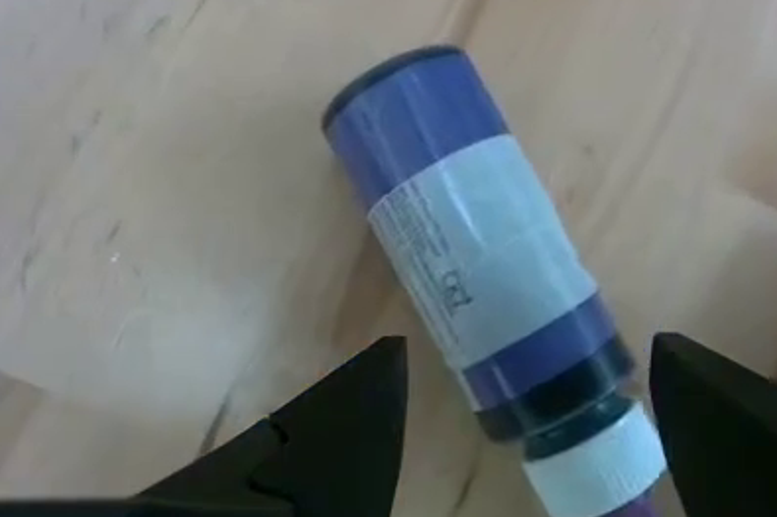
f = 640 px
From the purple bottle at (500,286), in which camera directions and by how much does the white label at (467,223) lie? Left/right, up/down, forward/back please. Answer in centimeters. Roughly is fine.

Left: 1 centimeter, up: 1 centimeter, forward: 0 centimeters

Is the width of the white label under 1.4 centimeters? True or false?

False

